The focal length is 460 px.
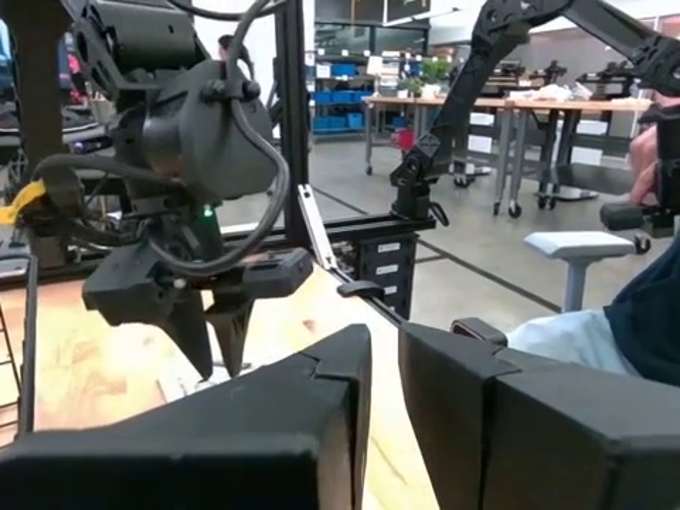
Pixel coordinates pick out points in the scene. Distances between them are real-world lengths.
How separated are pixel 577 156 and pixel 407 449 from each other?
4.464 meters

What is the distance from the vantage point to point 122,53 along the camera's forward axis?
28.2 cm

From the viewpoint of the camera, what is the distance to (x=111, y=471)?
3.5 centimetres

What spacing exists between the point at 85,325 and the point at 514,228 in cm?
379.9

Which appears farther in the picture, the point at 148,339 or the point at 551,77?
the point at 551,77

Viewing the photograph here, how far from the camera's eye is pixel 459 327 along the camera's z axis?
0.414 meters

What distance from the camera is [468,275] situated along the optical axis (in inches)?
115.32

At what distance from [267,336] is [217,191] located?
0.897ft

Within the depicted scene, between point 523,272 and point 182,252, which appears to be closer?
point 182,252

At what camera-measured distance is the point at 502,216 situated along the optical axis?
4262 mm

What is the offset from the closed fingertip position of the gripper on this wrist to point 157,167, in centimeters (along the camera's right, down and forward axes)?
(-12.0, -7.3, 16.7)

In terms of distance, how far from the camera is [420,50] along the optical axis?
202.11 inches

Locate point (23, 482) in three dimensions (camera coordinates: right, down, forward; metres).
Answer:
(-0.025, 0.018, 0.035)

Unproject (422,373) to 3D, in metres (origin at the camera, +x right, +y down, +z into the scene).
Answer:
(0.015, 0.021, 0.083)

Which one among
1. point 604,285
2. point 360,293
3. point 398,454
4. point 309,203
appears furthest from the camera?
point 604,285

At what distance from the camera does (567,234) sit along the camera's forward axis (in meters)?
1.014

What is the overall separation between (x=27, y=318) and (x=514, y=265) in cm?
311.7

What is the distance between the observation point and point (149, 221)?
0.314 metres

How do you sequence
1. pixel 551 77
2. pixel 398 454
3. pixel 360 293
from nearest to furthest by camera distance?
pixel 398 454 < pixel 360 293 < pixel 551 77

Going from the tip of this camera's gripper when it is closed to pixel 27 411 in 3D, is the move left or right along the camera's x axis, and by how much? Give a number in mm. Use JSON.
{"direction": "left", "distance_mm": 143}

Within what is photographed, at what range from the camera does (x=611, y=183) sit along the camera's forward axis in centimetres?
372.9

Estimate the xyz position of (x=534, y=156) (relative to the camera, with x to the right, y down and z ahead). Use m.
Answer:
(1.822, -0.920, 4.296)

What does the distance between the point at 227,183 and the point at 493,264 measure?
10.013 ft

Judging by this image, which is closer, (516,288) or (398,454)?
(398,454)

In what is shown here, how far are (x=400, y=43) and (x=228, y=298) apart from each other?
5402 millimetres

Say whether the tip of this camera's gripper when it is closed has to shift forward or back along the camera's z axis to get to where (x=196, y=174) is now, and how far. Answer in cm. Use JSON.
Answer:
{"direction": "forward", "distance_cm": 14.0}

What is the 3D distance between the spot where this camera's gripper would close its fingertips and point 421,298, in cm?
254.7
